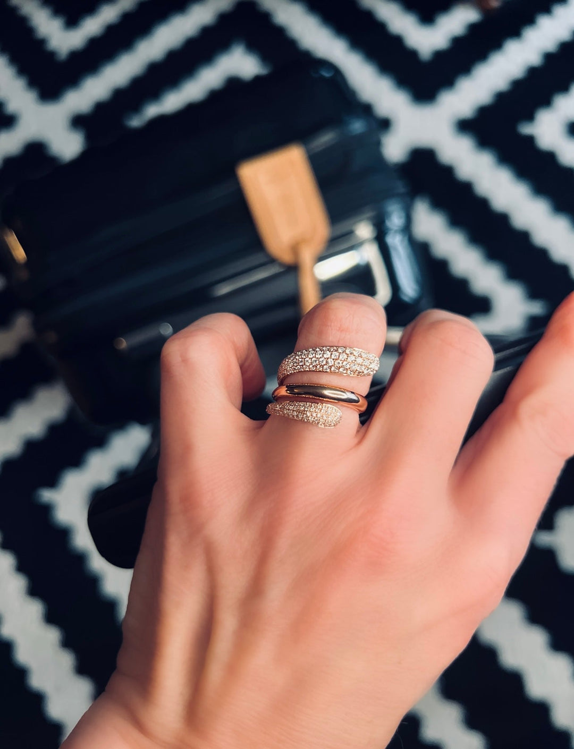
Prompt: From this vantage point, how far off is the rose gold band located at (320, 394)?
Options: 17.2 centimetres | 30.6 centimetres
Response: 17.2 centimetres

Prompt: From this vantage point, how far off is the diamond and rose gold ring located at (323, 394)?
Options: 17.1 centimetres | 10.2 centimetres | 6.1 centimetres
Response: 17.1 centimetres

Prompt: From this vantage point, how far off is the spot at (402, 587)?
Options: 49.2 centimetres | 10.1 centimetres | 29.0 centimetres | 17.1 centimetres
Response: 17.1 centimetres

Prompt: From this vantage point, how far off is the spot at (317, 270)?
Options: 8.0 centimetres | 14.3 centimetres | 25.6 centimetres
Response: 25.6 centimetres

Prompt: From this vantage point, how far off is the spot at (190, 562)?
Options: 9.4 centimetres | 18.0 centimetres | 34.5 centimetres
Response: 18.0 centimetres

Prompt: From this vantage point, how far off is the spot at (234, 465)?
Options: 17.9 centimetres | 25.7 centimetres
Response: 17.9 centimetres

